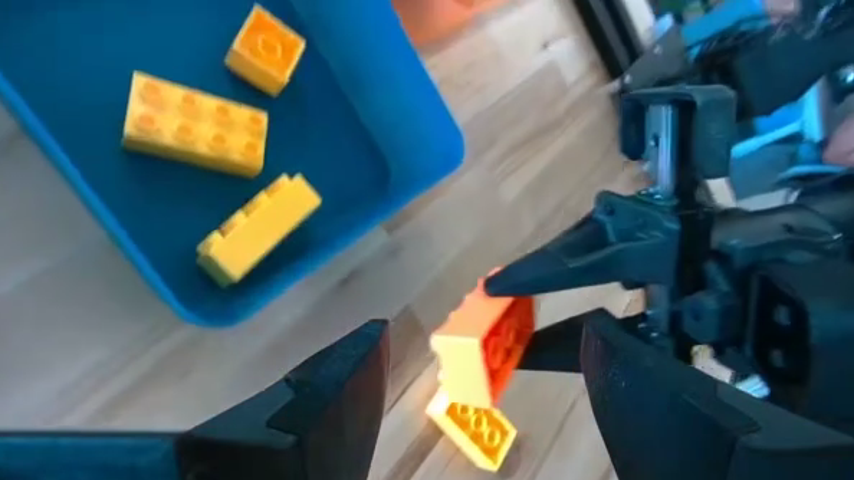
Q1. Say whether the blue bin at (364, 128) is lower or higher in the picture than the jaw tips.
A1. Higher

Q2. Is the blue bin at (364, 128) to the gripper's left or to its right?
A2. left

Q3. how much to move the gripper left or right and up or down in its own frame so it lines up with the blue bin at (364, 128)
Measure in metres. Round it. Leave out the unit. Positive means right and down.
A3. (-0.07, -0.03)

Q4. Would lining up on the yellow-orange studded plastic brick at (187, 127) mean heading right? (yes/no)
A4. No

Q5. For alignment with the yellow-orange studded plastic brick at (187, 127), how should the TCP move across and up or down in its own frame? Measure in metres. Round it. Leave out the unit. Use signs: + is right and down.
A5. (-0.14, -0.04)

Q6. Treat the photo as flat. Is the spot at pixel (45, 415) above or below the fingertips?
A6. Below

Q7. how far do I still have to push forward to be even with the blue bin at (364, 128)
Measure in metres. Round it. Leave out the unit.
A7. 0.24

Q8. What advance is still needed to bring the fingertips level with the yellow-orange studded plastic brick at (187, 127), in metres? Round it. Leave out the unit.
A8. 0.14

